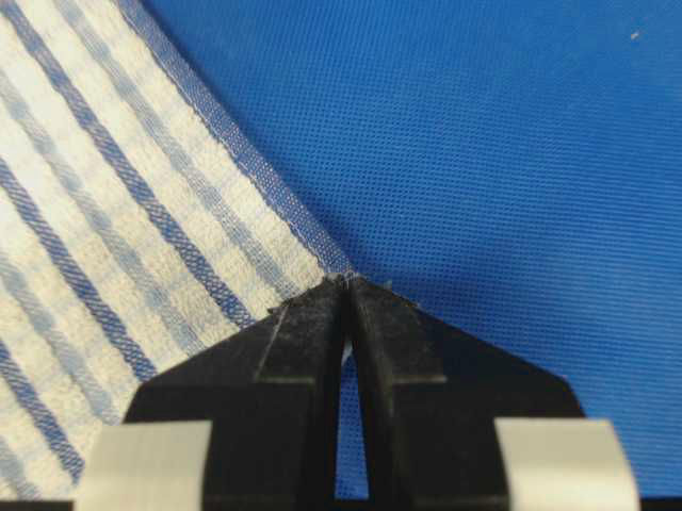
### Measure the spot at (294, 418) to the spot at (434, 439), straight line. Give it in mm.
roughly 16 millimeters

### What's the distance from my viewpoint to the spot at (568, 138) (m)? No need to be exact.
0.19 meters or so.

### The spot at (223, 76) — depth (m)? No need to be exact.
Close to 0.19 meters.

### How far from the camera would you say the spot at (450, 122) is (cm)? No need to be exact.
Its depth is about 19 centimeters.

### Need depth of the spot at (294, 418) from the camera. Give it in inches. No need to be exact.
Roughly 3 inches.

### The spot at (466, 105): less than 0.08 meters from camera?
No

